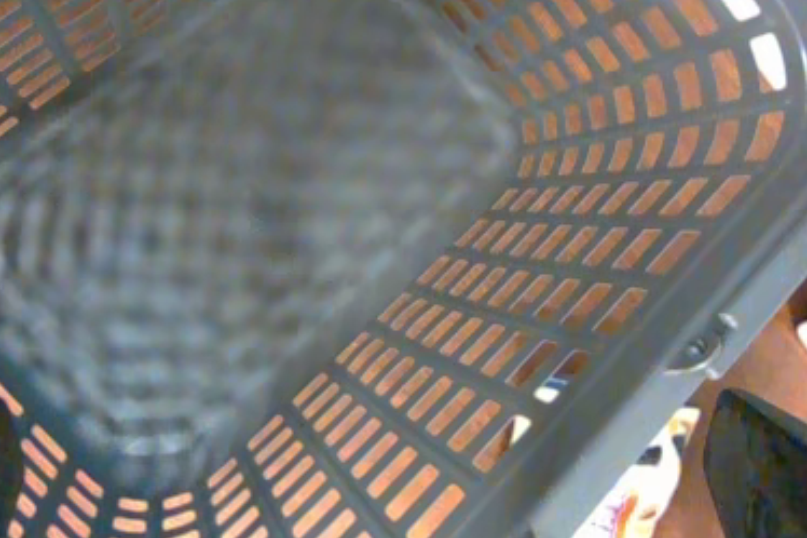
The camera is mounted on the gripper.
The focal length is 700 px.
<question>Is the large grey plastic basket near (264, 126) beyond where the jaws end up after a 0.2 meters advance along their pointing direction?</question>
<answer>yep</answer>
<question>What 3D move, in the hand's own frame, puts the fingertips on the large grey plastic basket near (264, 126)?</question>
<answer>left by 0.069 meters, then down by 0.095 meters, then forward by 0.359 meters</answer>
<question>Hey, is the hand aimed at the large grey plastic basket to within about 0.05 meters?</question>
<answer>nope</answer>
